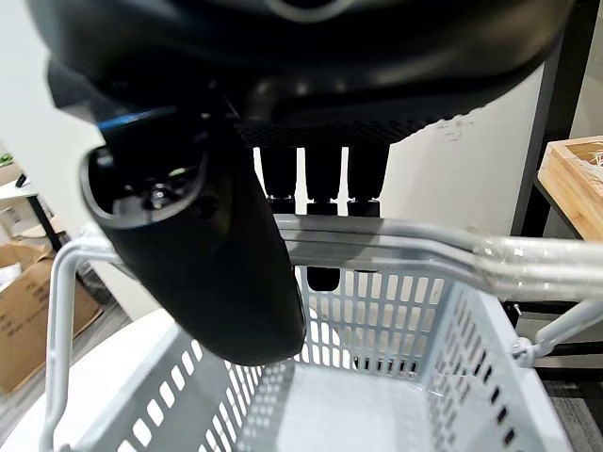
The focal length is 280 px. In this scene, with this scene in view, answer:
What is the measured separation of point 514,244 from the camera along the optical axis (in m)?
0.078

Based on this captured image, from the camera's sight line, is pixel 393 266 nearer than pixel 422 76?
No

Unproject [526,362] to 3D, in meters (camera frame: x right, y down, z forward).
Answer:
(0.132, 0.074, 0.165)

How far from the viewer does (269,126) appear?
0.064m

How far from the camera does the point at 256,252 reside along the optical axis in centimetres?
6.4

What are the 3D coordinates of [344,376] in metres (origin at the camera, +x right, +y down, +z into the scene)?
(0.056, 0.175, 0.354)

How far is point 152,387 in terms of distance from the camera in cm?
19.3

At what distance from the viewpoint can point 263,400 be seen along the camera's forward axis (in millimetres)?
328

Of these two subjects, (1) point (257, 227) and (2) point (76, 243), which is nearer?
(1) point (257, 227)

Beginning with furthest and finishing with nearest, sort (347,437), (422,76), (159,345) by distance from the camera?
(347,437) → (159,345) → (422,76)

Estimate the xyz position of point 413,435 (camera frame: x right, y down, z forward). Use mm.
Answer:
(130, 230, 326)

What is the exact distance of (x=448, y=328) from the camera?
28.8 cm

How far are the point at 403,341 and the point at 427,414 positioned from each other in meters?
0.083

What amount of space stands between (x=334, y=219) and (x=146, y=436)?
20.7 cm

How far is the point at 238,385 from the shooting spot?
0.967 feet

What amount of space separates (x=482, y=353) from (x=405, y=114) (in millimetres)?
221

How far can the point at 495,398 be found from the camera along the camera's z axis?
7.42 inches

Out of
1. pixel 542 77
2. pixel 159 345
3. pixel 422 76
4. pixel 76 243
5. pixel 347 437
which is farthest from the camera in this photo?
pixel 542 77

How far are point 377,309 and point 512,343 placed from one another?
173 millimetres

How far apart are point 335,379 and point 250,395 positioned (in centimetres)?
10.5

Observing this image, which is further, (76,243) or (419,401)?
(419,401)

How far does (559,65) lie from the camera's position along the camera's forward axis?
1.376ft

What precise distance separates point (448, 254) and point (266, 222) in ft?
0.172
